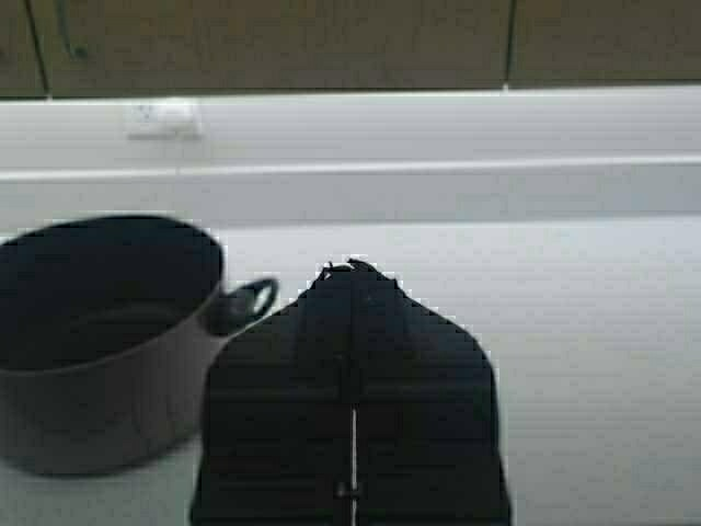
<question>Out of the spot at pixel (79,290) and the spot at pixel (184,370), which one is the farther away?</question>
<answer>the spot at pixel (79,290)</answer>
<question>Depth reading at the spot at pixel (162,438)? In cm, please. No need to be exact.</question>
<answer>61 cm</answer>
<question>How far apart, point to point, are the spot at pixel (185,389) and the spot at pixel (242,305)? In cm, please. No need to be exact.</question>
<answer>9 cm</answer>
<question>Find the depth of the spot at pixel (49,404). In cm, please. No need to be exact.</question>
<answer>55 cm</answer>
